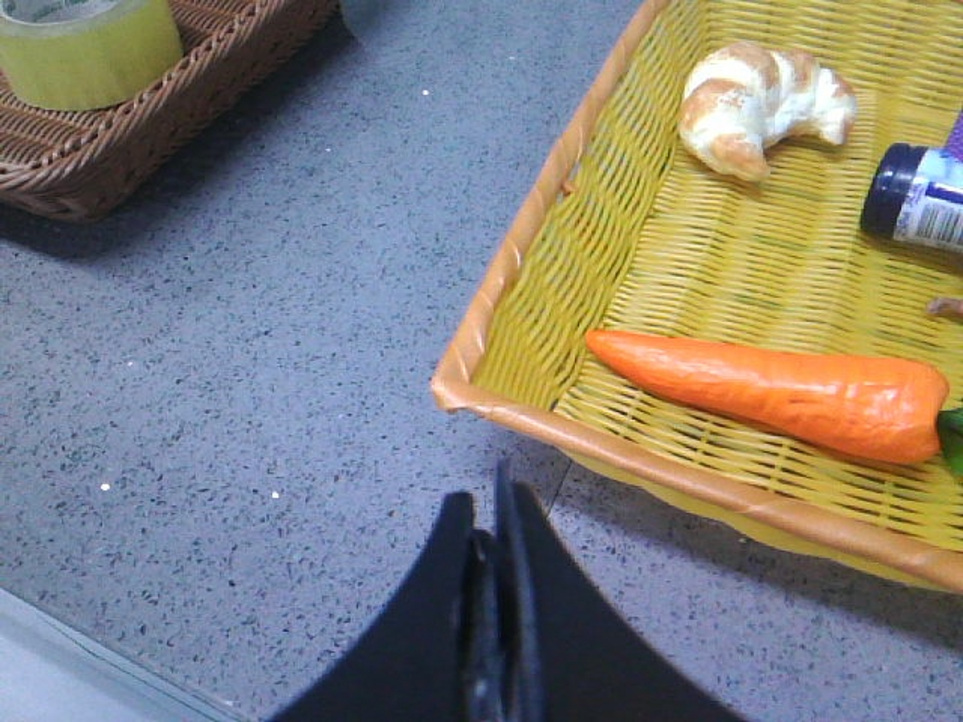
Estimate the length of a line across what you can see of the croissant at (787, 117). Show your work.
Actual size ≈ 9.3 cm
Endpoints: (684, 100), (850, 128)
Apparent size = sqrt((850 - 684)^2 + (128 - 100)^2) = 168 px
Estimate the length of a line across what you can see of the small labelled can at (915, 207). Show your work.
Actual size ≈ 4.6 cm
Endpoints: (910, 243), (926, 148)
Apparent size = sqrt((926 - 910)^2 + (243 - 148)^2) = 96 px
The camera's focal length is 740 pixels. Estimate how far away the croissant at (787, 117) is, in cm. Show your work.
Distance from the camera = focal length * actual size / apparent size = 740 * 9.3 / 168 = 41.0 cm
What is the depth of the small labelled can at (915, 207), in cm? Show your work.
Distance from the camera = focal length * actual size / apparent size = 740 * 4.6 / 96 = 35.5 cm
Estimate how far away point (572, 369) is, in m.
0.333
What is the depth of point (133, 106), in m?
0.380
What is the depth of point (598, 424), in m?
0.319
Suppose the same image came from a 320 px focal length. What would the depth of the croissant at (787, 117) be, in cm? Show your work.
Distance from the camera = focal length * actual size / apparent size = 320 * 9.3 / 168 = 17.7 cm
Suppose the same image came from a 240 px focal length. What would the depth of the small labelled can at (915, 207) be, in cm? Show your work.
Distance from the camera = focal length * actual size / apparent size = 240 * 4.6 / 96 = 11.5 cm
